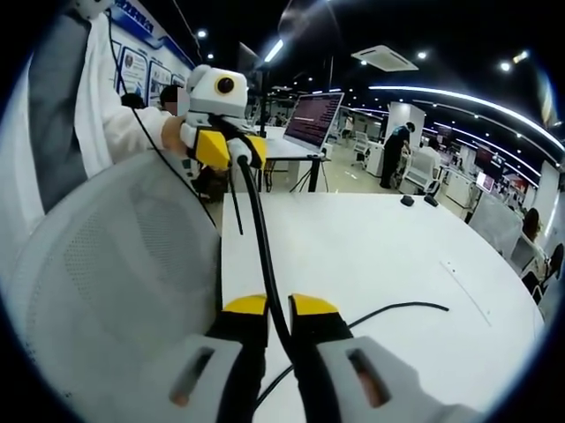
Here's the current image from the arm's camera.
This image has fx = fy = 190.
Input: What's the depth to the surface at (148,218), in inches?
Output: 9
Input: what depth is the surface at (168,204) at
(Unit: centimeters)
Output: 27
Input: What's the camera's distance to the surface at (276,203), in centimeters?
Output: 60
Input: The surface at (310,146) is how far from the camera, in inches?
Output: 26
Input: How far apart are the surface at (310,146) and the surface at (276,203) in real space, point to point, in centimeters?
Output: 26
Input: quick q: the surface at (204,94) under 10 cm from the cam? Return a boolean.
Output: False
